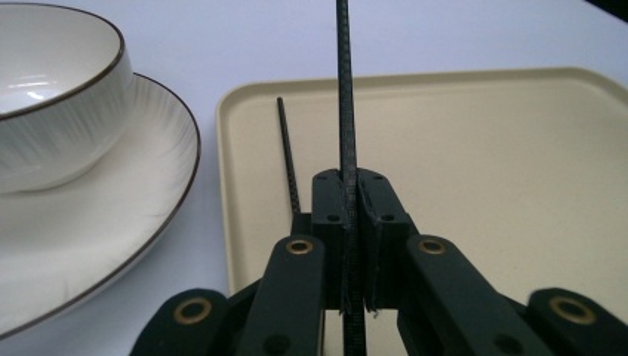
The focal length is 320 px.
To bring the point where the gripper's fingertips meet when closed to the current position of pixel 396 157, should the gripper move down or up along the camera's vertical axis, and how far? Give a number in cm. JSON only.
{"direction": "up", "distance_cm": 2.2}

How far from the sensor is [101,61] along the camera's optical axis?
18.4cm

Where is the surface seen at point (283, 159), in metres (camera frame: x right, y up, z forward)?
(-0.020, 0.013, 0.214)

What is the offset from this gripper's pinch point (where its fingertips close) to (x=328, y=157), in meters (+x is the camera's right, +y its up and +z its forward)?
(0.000, 0.021, 0.106)

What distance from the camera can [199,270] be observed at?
0.527ft

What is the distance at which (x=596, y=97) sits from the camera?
308 millimetres

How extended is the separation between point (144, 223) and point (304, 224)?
117 millimetres

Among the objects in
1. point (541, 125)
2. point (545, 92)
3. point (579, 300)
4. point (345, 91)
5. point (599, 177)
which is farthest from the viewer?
point (545, 92)

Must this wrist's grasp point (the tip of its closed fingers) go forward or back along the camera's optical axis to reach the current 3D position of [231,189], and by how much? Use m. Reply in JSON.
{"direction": "forward", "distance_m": 0.077}

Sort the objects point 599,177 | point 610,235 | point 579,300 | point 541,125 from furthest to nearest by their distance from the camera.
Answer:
point 541,125 → point 599,177 → point 610,235 → point 579,300

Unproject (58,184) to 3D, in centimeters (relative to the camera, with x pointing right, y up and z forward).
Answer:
(-13.6, -0.3, 16.9)

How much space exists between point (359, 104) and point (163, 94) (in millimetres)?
145

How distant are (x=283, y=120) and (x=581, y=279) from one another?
0.673ft

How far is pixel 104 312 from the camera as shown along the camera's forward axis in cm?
14.3

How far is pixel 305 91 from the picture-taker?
0.26 meters

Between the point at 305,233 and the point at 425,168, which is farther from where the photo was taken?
the point at 425,168

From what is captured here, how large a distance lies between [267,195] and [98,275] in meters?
0.09

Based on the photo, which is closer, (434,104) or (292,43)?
(434,104)

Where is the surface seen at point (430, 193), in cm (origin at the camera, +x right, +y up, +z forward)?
(7.5, -1.0, 20.8)

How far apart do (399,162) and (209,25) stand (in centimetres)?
24.8

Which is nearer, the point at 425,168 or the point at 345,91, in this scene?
the point at 345,91

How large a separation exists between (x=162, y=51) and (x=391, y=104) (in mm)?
212

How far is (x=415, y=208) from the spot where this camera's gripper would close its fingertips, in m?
0.10

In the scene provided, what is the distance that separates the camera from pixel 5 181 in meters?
0.14

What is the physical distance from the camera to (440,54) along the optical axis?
0.34 m

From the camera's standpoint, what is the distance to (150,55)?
11.23 inches

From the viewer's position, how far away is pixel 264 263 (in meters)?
0.16
